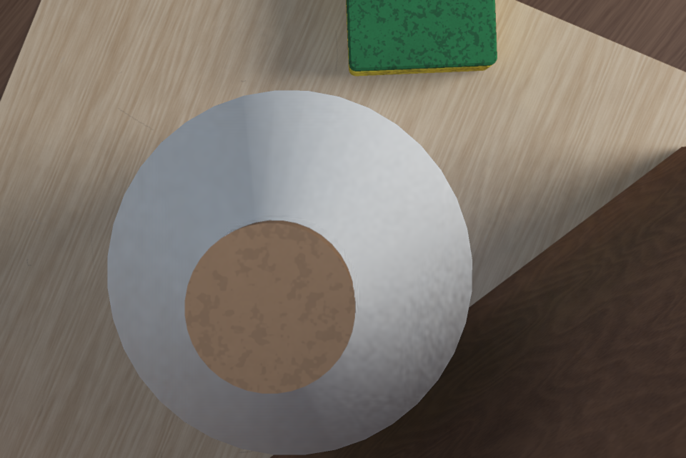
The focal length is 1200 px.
From where the picture was taken, the bottle at (x=289, y=273) is about 21.0 cm away.
The camera is separated from the point at (x=0, y=182) by 52.0 cm.
Between the point at (x=527, y=265) and the point at (x=325, y=423), the one closer to the camera is the point at (x=325, y=423).
Along the camera's viewing axis, the point at (x=408, y=69) is 49.7 cm out.
The estimated depth of the point at (x=565, y=252) from the camera is 48.1 cm.
The distance from the camera to the point at (x=344, y=453) is 42.4 cm.
The point at (x=316, y=352) is at a depth of 21.1 cm.
